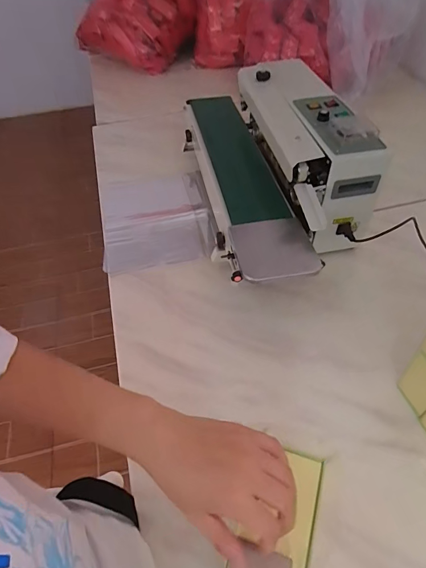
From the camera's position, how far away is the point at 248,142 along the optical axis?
3.646 feet

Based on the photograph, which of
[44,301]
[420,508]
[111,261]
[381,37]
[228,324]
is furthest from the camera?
[44,301]

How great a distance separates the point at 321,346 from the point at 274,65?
74.7 centimetres

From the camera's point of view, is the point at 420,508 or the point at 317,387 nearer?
the point at 420,508

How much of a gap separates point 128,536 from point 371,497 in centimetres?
36.5

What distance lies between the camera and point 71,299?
5.716 ft

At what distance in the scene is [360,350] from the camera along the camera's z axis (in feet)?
2.47

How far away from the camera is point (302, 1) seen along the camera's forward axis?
1380 millimetres

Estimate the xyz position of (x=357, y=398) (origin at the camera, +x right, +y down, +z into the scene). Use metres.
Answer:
(0.266, 0.211, 0.681)

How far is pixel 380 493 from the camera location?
0.57 m

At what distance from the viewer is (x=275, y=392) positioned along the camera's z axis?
2.239 ft

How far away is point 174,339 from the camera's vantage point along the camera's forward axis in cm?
77.1

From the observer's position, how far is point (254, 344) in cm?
76.0

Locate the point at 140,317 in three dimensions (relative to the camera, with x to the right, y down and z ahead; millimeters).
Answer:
(-161, 74, 816)

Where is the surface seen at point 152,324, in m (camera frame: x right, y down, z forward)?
(-0.131, 0.089, 0.803)

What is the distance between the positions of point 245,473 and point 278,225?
595 mm

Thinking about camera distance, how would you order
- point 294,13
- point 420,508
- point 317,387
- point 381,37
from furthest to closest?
point 294,13 > point 381,37 > point 317,387 > point 420,508

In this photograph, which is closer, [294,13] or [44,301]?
[294,13]

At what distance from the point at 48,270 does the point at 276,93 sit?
1.35m

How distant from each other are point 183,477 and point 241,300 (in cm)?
57.3

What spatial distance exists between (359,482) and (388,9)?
140.0 cm

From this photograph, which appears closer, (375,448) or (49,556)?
(49,556)

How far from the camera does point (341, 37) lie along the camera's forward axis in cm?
133.0
